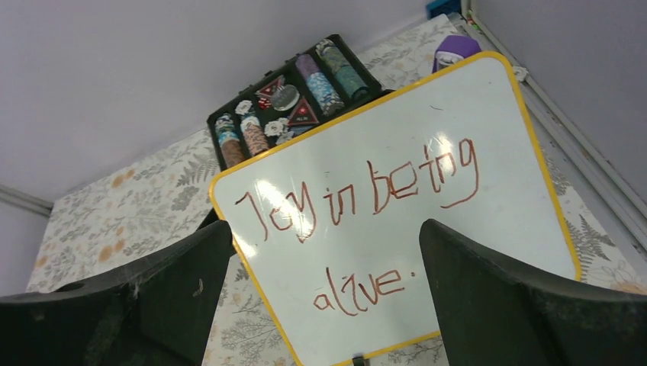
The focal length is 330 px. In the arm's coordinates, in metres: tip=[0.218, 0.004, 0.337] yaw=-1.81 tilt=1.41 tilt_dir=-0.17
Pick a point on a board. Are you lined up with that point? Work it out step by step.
Board: at (326, 203)
Where the gripper would land if it went straight down: (420, 316)
Gap right in the image: about -0.073 m
Gap up in the image: about 0.108 m
Image right, in the arm's axes = (cos(yaw), sin(yaw)) = (cos(-1.81), sin(-1.81)) = (-0.237, -0.972)
Image up, in the arm's axes = (-sin(yaw), cos(yaw)) = (0.972, -0.237)
Move = gap right * image right + gap up * image up = -0.073 * (-0.237, -0.972) + 0.108 * (0.972, -0.237) = (0.122, 0.045) m
Goal = tip + move = (0.218, 0.004) + (0.122, 0.045) = (0.340, 0.049) m
Distance to move = sqrt(0.122^2 + 0.045^2) = 0.130 m
Lined up (within 0.02 m)? 0.130 >= 0.02, so no
